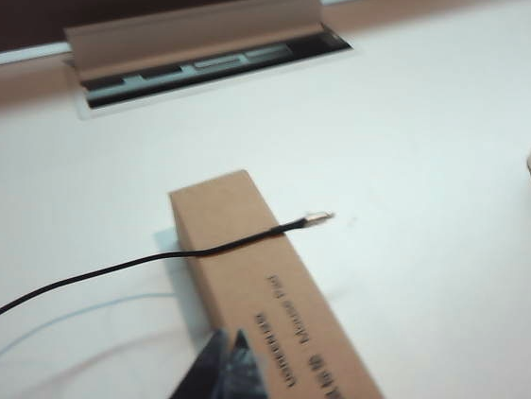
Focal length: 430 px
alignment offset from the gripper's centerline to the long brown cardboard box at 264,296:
right: 3 mm, down: 125 mm
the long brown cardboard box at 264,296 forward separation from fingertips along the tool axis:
140 mm
